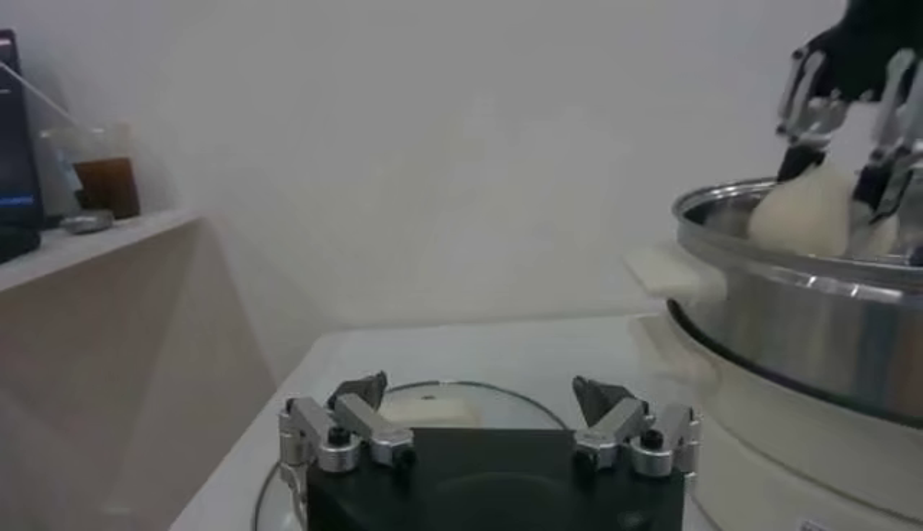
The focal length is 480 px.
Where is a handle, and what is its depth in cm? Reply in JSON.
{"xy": [671, 273], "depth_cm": 29.4}
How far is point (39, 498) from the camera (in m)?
0.901
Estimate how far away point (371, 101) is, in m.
0.635
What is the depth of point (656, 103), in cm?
60.9
